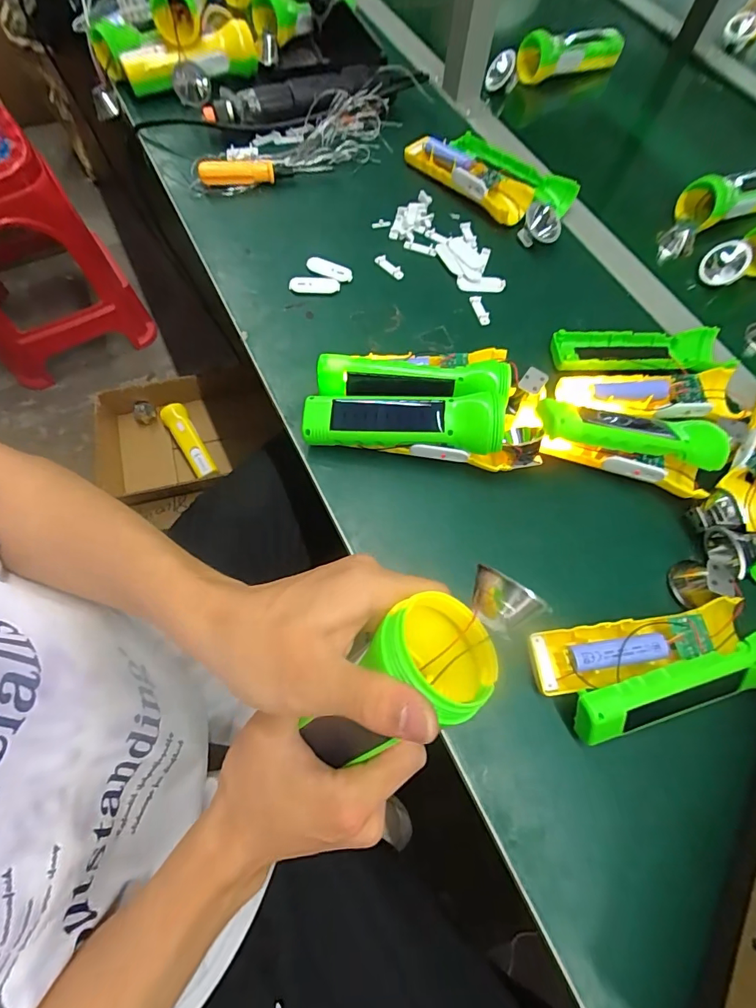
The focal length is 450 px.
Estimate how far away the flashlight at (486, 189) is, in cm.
52.6
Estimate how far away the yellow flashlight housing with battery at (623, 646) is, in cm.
32.1
